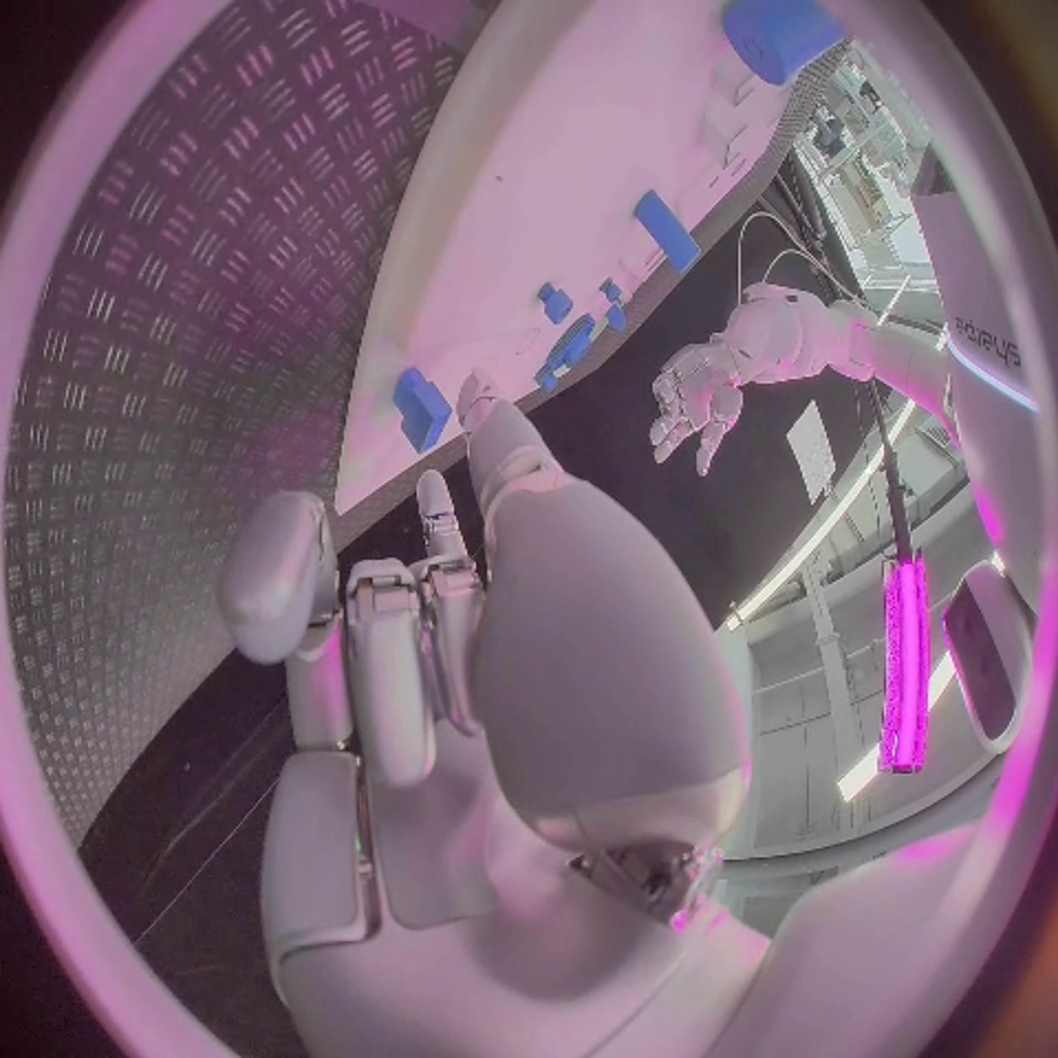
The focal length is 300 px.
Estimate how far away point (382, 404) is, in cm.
12.7
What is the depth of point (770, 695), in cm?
218.0
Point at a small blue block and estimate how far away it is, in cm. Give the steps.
Location: (424, 408)
Endpoints: (401, 420), (439, 394)
Size in pixels = sqrt((439 - 401)**2 + (420 - 394)**2) = 46 px
True size ~ 2.0 cm
Distance from the camera = focal length * true size / size in pixels = 300 * 2.0 / 46 = 13.0 cm
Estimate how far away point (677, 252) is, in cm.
11.8
